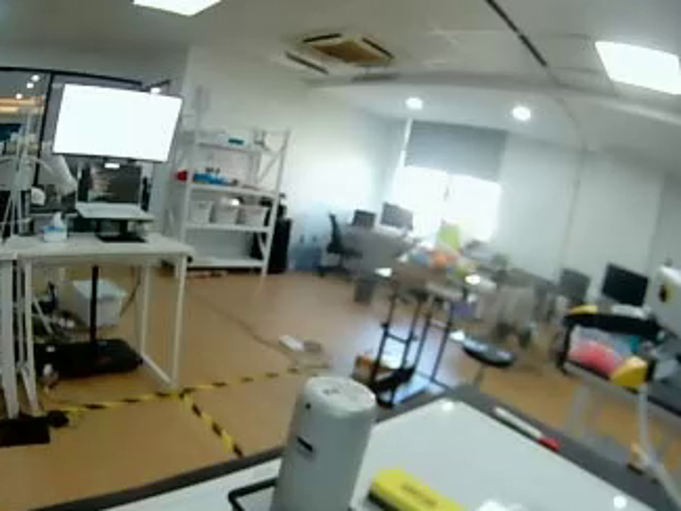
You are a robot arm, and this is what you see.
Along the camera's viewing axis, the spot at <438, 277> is 2.3 m out.
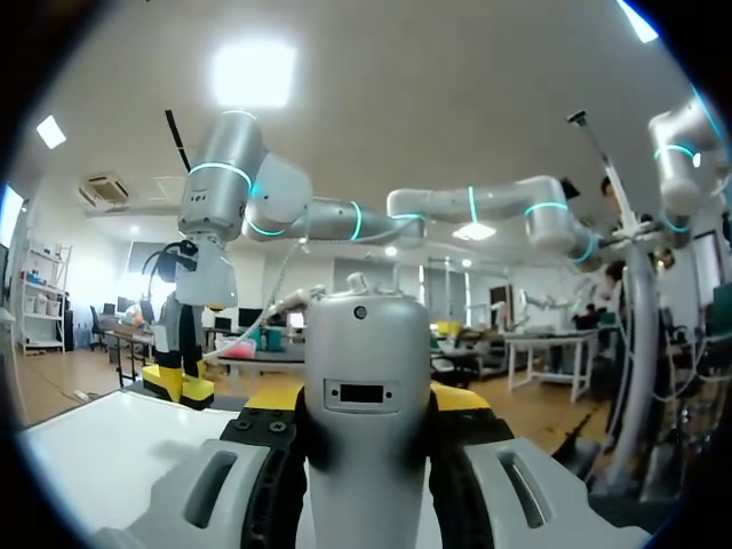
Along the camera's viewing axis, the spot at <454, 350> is 2.0 m out.
